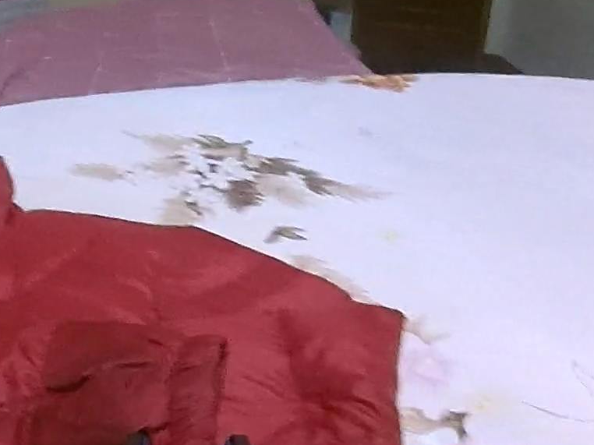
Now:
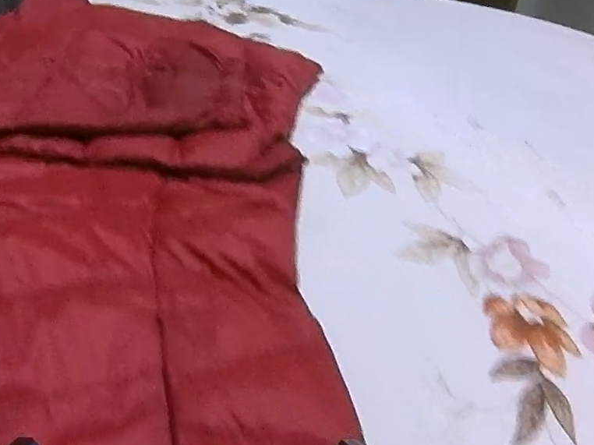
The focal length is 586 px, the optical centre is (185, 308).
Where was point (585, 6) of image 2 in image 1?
[564, 9]
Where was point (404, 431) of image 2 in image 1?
out of view
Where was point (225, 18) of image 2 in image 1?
[225, 195]
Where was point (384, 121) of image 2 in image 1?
[510, 405]
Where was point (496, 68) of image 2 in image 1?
[593, 201]
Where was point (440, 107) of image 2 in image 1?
[568, 330]
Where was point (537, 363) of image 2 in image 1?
out of view
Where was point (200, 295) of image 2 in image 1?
out of view
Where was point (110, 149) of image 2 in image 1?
out of view
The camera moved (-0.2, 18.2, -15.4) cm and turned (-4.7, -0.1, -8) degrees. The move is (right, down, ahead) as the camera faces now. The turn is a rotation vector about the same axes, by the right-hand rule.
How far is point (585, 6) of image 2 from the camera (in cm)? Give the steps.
In image 1: (564, 9)
Lens distortion: too large to triangulate
Estimated depth ≈ 211.1 cm
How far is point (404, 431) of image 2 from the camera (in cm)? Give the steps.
In image 1: out of view, so can't triangulate
Estimated depth ≈ 21.6 cm
